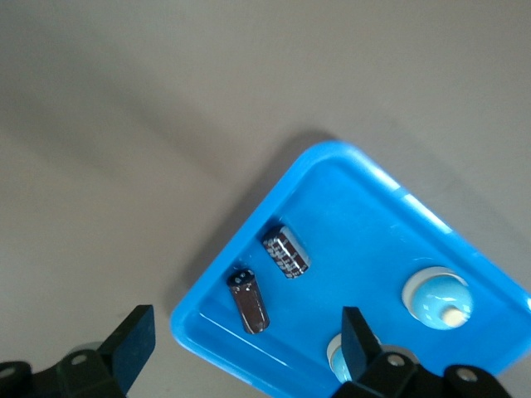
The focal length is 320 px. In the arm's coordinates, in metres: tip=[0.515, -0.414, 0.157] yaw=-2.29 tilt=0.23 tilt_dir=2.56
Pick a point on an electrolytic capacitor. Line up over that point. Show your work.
Electrolytic capacitor: pixel (242, 283)
Where the gripper would land: (251, 225)
Gap right in the picture ≈ -0.011 m
Gap up in the picture ≈ -0.066 m
Picture right, in the arm's axes = (cos(yaw), sin(yaw)) = (cos(-2.29), sin(-2.29)) = (-0.659, -0.752)
Picture up, in the arm's axes = (-sin(yaw), cos(yaw)) = (0.752, -0.659)
Move = gap right * picture right + gap up * picture up = -0.011 * (-0.659, -0.752) + (-0.066) * (0.752, -0.659) = (-0.042, 0.052) m
Target = tip + move = (0.515, -0.414) + (-0.042, 0.052) = (0.473, -0.362) m
Length of the move = sqrt((-0.042)^2 + 0.052^2) = 0.067 m
Lined up before the move (within 0.02 m)? 0.067 >= 0.02, so no
